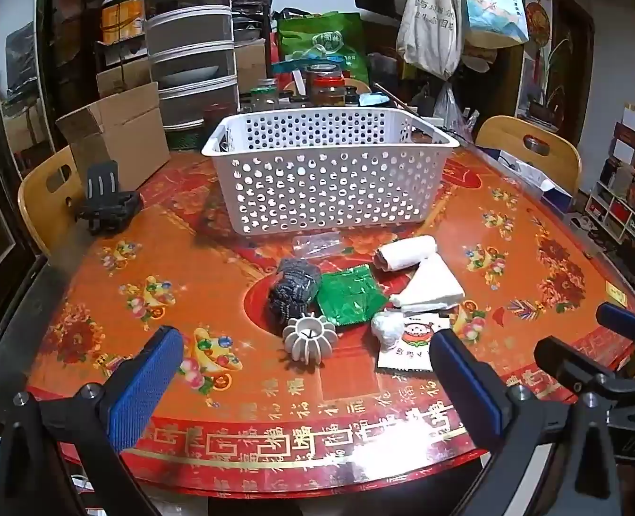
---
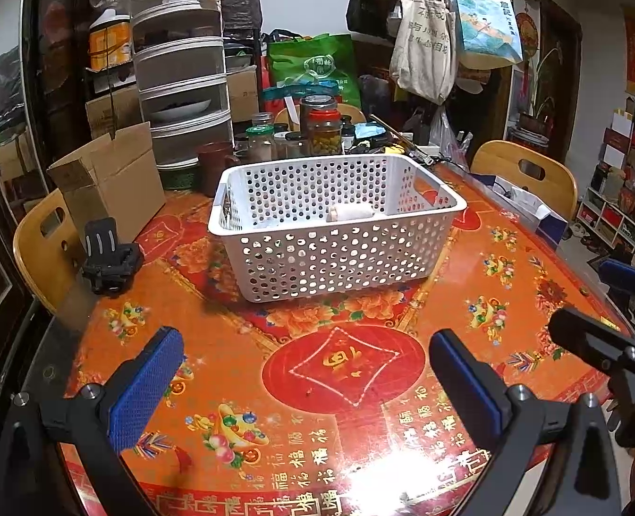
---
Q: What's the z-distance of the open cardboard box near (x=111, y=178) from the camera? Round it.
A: Its depth is about 40 cm.
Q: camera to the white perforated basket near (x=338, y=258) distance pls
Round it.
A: About 33 cm from the camera.
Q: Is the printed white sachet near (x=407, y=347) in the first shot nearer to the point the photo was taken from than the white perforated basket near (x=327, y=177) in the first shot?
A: Yes
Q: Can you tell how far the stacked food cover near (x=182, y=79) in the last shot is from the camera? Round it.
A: The camera is 52 cm from the stacked food cover near (x=182, y=79) in the last shot.
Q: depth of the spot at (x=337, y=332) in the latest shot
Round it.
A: Roughly 34 cm from the viewpoint.
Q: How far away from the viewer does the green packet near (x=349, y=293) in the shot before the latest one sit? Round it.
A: Close to 28 cm.
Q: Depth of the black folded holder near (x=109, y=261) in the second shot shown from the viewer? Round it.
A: The depth is 37 cm.
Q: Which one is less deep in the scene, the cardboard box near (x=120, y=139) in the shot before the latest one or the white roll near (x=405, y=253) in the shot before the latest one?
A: The white roll is nearer.
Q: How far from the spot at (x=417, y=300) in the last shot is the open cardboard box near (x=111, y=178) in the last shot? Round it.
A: About 54 cm, straight-line.
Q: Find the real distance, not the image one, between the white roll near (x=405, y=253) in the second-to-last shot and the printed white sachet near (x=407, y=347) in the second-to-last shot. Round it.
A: Roughly 11 cm in a straight line.
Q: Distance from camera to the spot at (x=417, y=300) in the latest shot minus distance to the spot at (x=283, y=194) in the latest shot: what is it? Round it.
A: Depth difference is -10 cm.
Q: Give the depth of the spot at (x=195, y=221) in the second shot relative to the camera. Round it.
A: Roughly 55 cm.
